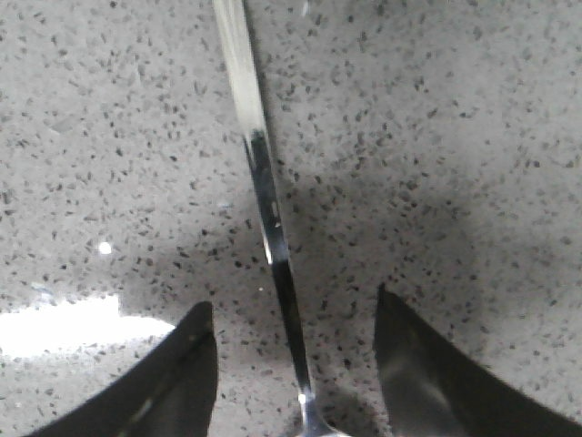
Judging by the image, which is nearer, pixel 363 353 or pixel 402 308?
pixel 402 308

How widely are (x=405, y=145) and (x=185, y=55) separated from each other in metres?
0.074

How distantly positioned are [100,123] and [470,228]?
122 millimetres

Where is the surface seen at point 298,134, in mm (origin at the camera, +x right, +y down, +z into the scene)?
(3, -23, 142)

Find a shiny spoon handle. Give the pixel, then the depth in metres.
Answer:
[259,164], 0.141 metres

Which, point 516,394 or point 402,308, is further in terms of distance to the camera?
point 402,308

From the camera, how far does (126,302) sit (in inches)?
5.59

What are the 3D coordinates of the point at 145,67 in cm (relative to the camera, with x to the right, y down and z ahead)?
(-4.4, -4.3, 13.7)

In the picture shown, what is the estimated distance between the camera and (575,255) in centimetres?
15.0

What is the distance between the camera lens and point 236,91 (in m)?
0.139

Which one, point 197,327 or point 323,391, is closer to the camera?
point 197,327

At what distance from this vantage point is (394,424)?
100 millimetres

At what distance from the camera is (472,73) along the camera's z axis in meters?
0.144

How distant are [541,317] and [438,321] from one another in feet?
0.115

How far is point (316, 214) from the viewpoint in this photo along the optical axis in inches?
5.67

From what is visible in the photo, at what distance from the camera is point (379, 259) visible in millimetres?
146

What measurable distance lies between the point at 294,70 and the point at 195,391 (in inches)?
3.80

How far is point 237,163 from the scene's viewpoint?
141 millimetres
